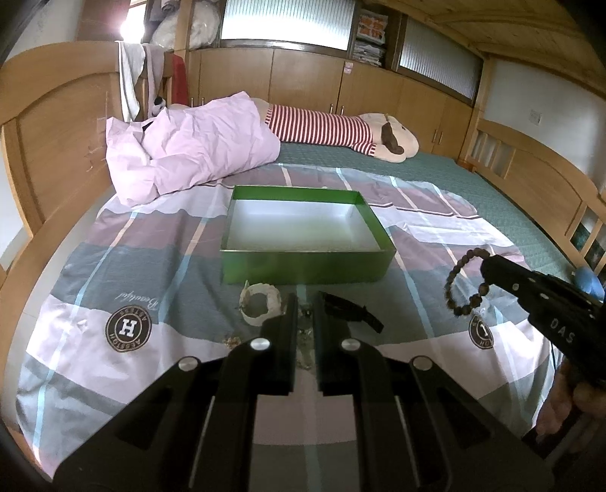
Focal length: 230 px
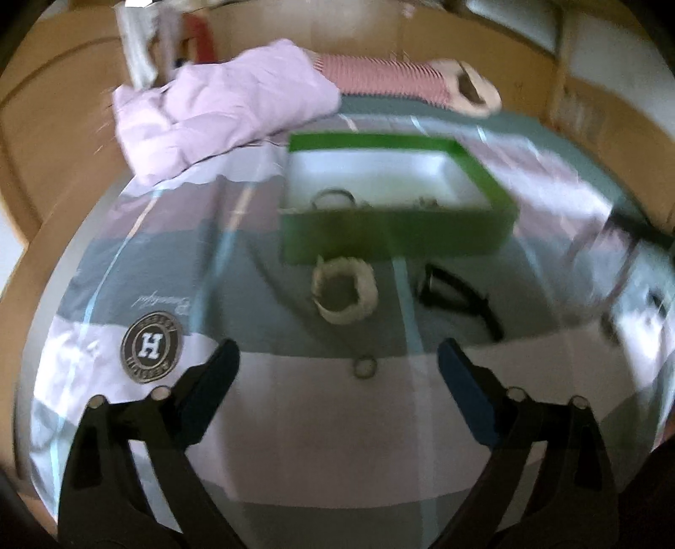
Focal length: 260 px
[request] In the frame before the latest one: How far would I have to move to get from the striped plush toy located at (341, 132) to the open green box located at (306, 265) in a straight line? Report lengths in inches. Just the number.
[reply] 33.8
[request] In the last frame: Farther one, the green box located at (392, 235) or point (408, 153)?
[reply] point (408, 153)
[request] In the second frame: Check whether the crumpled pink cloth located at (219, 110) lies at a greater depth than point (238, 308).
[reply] yes
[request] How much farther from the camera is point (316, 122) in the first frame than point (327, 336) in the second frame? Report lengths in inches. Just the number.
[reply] 29.4
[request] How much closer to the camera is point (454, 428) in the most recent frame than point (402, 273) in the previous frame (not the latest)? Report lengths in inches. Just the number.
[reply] 9.9
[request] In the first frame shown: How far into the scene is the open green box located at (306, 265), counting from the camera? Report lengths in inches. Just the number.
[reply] 13.4
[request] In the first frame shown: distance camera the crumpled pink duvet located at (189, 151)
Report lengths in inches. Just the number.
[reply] 21.0
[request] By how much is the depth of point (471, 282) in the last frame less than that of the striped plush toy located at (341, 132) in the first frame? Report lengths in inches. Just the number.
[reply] 28.5
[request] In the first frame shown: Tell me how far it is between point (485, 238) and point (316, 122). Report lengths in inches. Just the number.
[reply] 33.2
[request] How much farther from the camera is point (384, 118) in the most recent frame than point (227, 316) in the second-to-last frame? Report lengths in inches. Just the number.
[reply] 12.1
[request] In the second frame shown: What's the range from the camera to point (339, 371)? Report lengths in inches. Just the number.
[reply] 8.0
